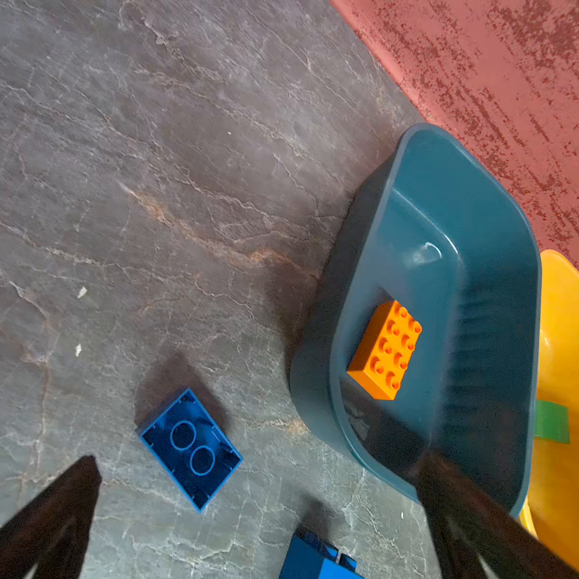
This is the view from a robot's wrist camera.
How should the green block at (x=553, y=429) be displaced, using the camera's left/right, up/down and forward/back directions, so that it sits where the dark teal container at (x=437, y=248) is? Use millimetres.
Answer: left by 97 mm, up by 158 mm, forward by 18 mm
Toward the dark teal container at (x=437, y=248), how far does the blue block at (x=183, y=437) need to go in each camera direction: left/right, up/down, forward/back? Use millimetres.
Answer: right by 214 mm, up by 109 mm, forward by 147 mm
